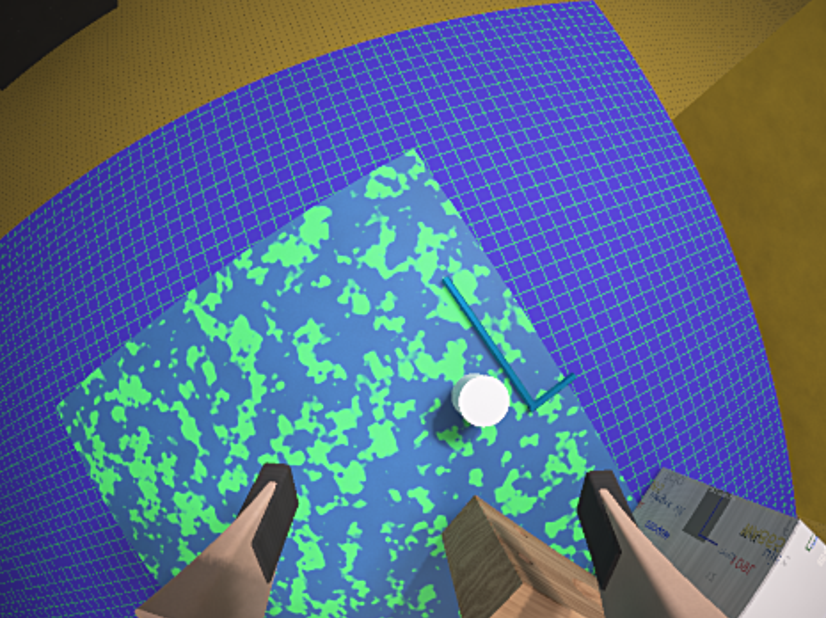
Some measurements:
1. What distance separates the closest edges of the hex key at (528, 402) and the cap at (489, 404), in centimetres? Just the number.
0.8
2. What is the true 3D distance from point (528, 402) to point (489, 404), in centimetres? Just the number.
3.3
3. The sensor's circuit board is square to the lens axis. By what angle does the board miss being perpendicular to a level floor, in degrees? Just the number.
84
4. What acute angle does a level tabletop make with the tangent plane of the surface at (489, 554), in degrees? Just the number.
90
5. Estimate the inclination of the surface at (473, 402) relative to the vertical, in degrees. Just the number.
90
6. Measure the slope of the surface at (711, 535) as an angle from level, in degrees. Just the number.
90
